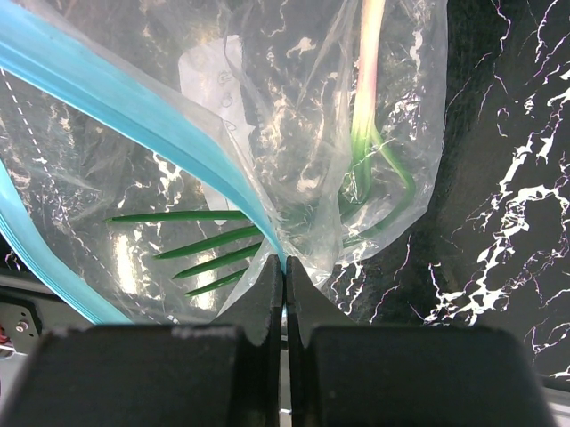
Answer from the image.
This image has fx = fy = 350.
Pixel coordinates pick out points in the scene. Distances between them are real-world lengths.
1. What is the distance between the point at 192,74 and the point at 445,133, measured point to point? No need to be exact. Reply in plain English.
The distance separating the point at 192,74 and the point at 445,133 is roughly 8 inches.
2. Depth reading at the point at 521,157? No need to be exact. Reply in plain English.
From the lens, the point at 521,157 is about 11 inches away.
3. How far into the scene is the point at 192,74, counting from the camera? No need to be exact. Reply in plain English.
The camera is separated from the point at 192,74 by 11 inches.
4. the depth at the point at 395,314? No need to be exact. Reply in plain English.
Along the camera's viewing axis, the point at 395,314 is 14 inches out.
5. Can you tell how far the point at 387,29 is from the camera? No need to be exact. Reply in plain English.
The point at 387,29 is at a depth of 9 inches.
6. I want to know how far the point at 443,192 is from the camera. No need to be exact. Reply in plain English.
Seen from the camera, the point at 443,192 lies at a depth of 11 inches.
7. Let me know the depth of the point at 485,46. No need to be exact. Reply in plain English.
The range from the camera to the point at 485,46 is 9 inches.
